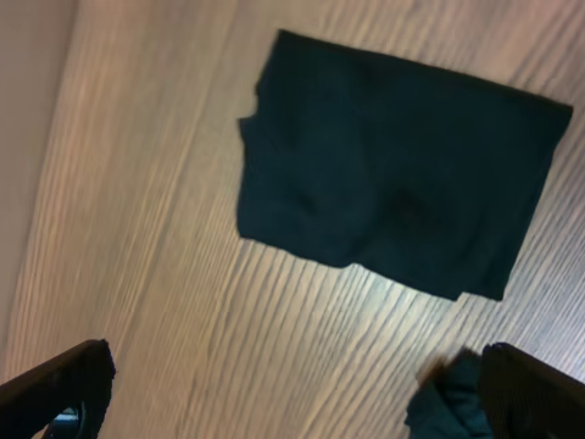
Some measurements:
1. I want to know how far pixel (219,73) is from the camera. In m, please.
0.348 m.
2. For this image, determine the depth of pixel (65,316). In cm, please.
45.4 cm.
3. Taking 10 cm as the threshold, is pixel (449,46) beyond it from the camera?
Yes.
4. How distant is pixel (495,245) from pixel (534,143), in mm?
76 mm.
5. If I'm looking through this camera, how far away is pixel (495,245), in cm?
28.5 cm.
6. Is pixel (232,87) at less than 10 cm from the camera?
No.
